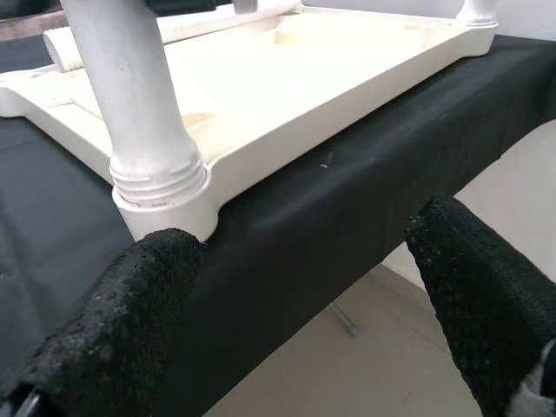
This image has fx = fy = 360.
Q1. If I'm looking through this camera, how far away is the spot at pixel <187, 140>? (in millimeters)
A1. 185mm.

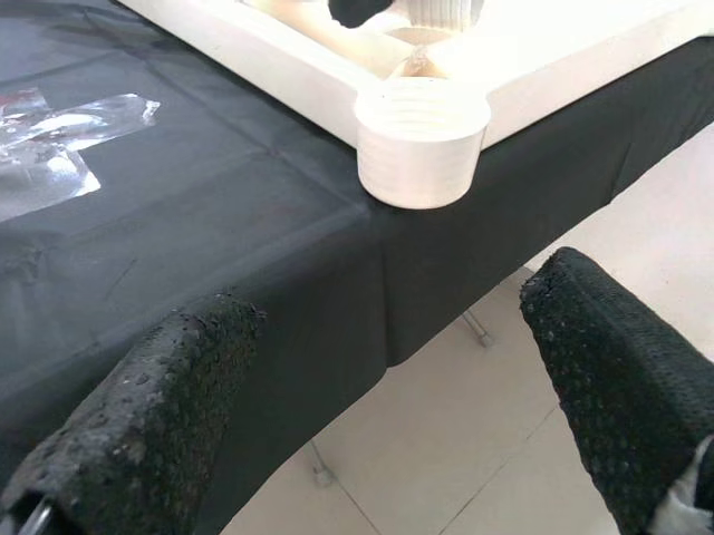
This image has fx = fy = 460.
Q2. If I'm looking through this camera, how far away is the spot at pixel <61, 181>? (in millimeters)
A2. 222mm.

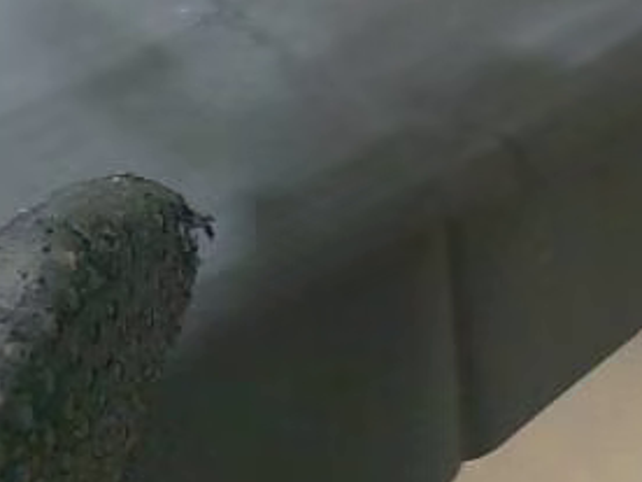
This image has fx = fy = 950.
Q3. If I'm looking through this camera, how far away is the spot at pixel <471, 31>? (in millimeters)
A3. 218mm.

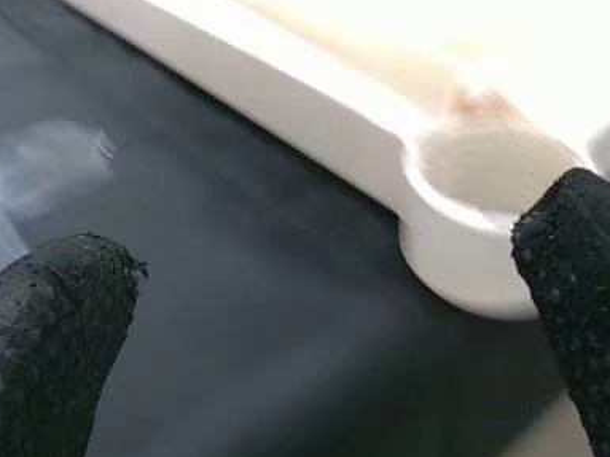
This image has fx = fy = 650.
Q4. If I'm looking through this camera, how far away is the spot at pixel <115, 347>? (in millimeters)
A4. 94mm.

